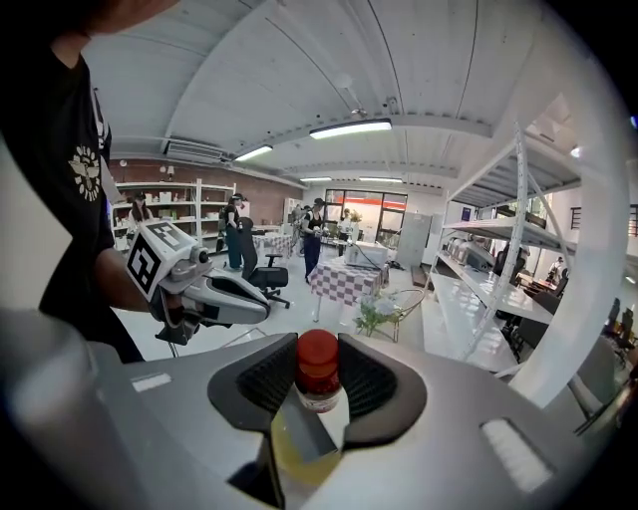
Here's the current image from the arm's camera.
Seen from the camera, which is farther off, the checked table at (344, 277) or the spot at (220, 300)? checked table at (344, 277)
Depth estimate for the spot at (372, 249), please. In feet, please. 5.1
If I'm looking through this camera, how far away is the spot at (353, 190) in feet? 16.6
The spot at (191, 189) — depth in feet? 9.8
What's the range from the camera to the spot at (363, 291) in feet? 4.4
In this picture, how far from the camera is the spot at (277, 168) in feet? 15.6
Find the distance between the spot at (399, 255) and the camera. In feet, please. 15.8
